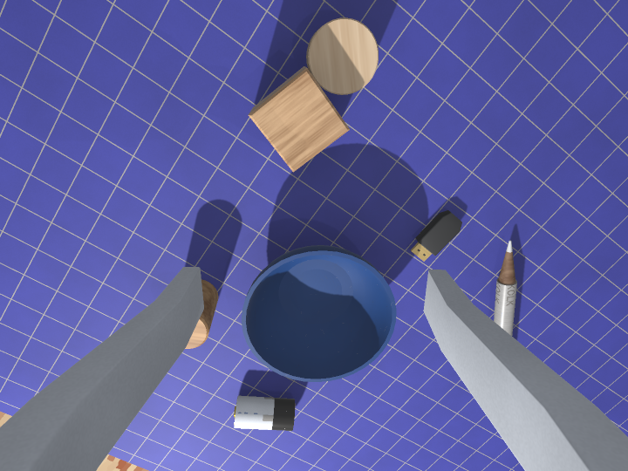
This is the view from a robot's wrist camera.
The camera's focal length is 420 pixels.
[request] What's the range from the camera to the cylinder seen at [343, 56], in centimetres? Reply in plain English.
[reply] The range from the camera to the cylinder seen at [343, 56] is 25.0 cm.
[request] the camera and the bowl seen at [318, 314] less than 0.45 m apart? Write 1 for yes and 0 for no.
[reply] 1
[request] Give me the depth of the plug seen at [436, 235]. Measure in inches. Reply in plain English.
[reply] The plug seen at [436, 235] lies at roughly 12.4 in from the camera.
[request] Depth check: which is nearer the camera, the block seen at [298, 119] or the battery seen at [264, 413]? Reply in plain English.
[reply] Between the block seen at [298, 119] and the battery seen at [264, 413], the one closer to the camera is the block.
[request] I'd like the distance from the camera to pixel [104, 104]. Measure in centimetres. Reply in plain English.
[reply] The camera sees pixel [104, 104] at a depth of 27.5 cm.
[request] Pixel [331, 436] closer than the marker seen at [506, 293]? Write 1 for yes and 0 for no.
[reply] 0
